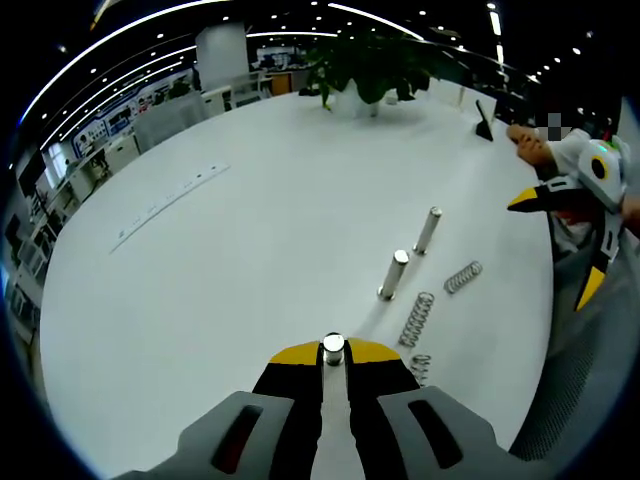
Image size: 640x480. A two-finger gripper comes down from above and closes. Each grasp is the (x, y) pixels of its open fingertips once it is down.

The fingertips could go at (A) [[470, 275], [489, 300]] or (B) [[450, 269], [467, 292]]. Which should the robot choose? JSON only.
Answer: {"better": "B", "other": "finger_hits_object"}

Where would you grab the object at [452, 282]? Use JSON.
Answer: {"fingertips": [[454, 265], [472, 289]]}

